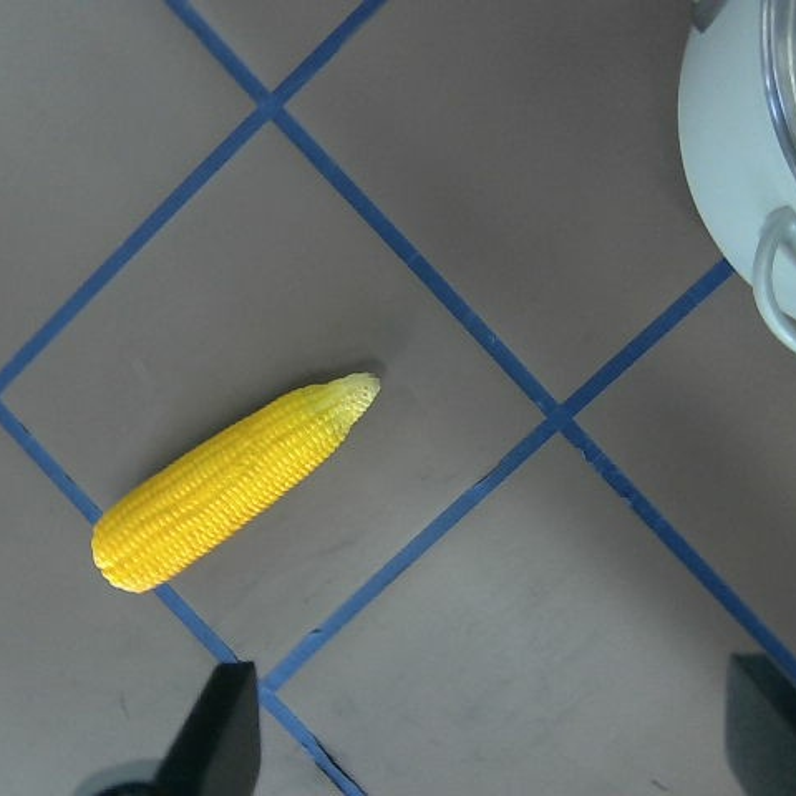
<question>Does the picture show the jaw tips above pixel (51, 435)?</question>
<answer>no</answer>
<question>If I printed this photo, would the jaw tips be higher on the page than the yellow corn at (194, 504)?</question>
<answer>no</answer>
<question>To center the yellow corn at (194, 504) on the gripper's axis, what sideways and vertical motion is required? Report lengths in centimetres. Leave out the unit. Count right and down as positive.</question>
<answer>[-13.7, 2.5]</answer>
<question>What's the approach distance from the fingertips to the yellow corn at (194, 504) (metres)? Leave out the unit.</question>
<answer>0.251</answer>
